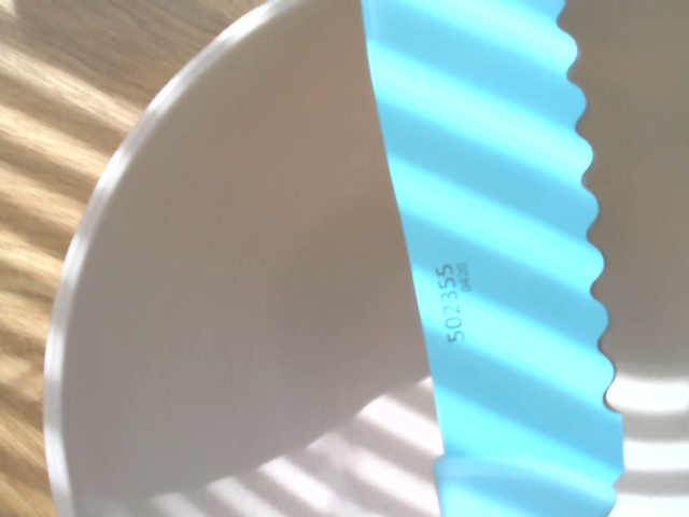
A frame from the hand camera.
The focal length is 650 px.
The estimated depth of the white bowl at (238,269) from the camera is 19.1 cm.
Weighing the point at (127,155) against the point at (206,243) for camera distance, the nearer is the point at (127,155).
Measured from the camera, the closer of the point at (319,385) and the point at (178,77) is the point at (178,77).
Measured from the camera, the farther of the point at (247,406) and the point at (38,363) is the point at (38,363).
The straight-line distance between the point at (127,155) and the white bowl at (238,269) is 6.2 cm.
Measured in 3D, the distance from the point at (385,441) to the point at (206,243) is 9.5 cm.
